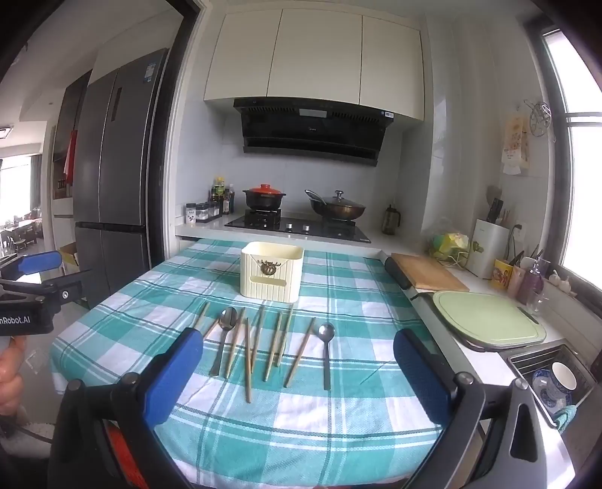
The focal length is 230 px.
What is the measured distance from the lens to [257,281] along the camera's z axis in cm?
60.0

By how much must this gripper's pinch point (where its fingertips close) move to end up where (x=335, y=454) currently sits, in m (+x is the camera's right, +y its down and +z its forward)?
(0.050, 0.222, 0.094)

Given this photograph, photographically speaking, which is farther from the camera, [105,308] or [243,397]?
[105,308]

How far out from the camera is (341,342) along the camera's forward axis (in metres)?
0.474

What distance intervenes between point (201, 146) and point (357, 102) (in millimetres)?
922

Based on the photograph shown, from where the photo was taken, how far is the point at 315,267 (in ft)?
2.881

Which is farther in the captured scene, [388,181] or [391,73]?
[388,181]

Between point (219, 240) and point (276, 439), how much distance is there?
0.954m

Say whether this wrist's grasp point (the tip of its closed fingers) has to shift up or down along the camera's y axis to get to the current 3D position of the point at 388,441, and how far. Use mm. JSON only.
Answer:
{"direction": "down", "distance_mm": 223}

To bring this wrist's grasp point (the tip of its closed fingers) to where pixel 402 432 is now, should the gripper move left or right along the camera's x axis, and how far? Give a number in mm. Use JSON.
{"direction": "right", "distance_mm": 158}

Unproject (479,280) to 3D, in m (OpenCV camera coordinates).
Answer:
(0.770, 0.086, 0.748)

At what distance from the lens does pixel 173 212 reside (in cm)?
102.7

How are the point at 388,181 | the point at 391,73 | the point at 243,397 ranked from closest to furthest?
the point at 243,397
the point at 391,73
the point at 388,181

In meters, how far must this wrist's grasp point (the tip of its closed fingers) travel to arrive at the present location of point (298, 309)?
0.468

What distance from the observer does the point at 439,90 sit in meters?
0.802

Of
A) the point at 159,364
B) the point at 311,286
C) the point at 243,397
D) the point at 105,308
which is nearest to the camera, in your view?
the point at 159,364

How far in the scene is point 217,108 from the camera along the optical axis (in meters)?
1.184

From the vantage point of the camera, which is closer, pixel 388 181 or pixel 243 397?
pixel 243 397

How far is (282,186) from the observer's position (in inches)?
60.48

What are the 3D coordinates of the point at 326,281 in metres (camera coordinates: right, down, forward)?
(0.097, 0.072, 0.762)

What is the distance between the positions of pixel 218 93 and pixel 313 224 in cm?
98.7

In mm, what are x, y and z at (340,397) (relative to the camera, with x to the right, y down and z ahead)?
(71, 225, 327)

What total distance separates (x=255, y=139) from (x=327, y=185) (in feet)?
1.889

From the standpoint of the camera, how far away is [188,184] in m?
1.133

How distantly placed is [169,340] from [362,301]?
520 mm

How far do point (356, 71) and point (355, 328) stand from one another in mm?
1275

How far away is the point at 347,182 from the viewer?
1489 millimetres
